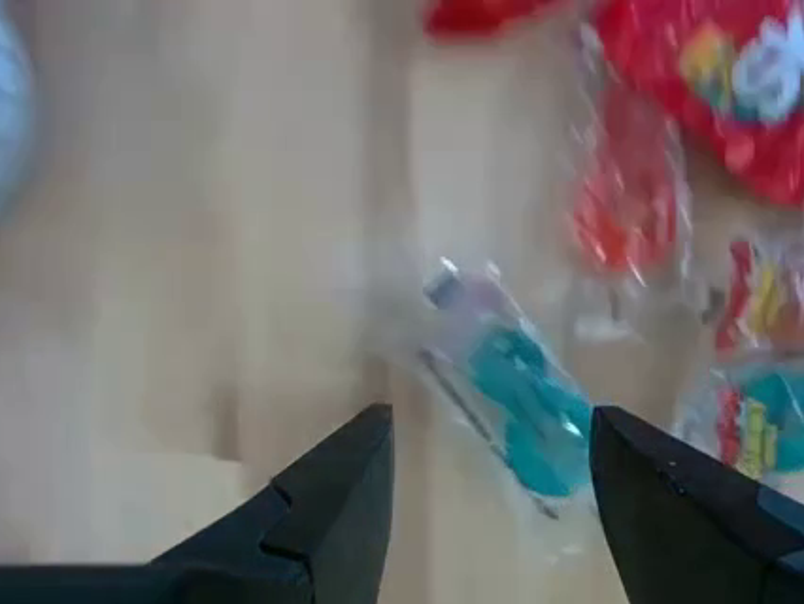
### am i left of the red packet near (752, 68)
yep

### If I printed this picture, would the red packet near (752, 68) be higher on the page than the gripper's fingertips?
yep

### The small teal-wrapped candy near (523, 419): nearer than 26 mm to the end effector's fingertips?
nope

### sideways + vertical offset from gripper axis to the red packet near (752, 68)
54 mm to the right, 63 mm up

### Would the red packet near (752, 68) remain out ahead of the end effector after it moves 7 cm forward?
nope

